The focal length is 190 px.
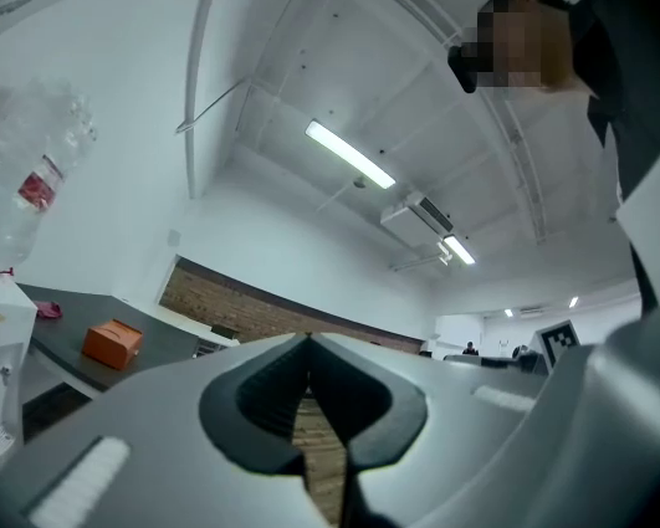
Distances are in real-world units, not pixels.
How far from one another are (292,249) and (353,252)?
114.4 centimetres

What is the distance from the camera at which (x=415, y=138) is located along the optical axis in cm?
186.8

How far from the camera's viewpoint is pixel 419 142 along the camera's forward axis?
190.2 centimetres

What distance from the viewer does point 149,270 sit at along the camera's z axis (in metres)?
1.436

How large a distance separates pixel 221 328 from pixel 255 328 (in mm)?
677

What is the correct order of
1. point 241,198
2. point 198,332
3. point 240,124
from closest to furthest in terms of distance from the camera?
point 198,332 → point 240,124 → point 241,198

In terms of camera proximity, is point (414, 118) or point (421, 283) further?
point (421, 283)

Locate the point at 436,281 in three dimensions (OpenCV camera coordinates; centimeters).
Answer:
(277.4, 48.5, 465.6)

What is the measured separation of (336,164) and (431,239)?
172.4 centimetres

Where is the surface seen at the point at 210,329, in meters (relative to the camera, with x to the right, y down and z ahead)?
(-1.167, 0.689, 1.624)

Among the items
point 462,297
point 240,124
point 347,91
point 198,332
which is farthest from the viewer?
point 462,297

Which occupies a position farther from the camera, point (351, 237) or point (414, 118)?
point (351, 237)

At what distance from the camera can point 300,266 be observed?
261.9 centimetres

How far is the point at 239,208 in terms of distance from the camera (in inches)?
87.54

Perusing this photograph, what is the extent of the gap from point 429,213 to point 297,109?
6.367ft

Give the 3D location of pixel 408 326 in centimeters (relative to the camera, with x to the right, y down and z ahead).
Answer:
(164.2, 130.8, 380.7)

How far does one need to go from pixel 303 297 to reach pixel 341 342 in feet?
8.348

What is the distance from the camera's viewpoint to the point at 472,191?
2.350m

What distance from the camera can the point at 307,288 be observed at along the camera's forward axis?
2.638 m

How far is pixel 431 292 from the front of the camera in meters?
4.598

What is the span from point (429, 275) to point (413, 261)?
55.55 inches

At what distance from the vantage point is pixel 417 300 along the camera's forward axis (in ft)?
13.599

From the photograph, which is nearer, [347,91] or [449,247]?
[347,91]
